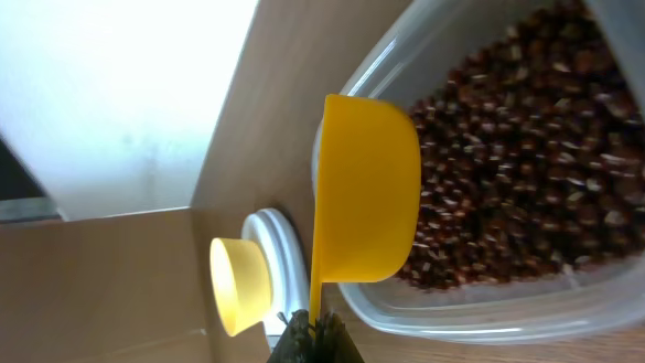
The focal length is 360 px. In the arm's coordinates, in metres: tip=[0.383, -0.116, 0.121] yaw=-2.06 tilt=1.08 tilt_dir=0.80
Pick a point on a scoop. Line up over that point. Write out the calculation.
Scoop: at (369, 178)
Where the gripper would land: (526, 269)
Offset right in the picture ≈ -0.005 m
Offset up in the picture ≈ 0.038 m
Picture right, in the arm's axes = (cos(yaw), sin(yaw)) = (cos(-2.06), sin(-2.06)) = (-0.470, -0.883)
Picture up, in the arm's axes = (-sin(yaw), cos(yaw)) = (0.883, -0.470)
Move = offset right · picture right + offset up · picture up = -0.005 · (-0.470, -0.883) + 0.038 · (0.883, -0.470) = (0.036, -0.013) m
New position = tip + move = (0.383, -0.116) + (0.036, -0.013) = (0.419, -0.129) m
Length of the move = √(0.036² + (-0.013)²) = 0.038 m
Lined up already (within 0.02 m)? 0.038 ≥ 0.02, so no
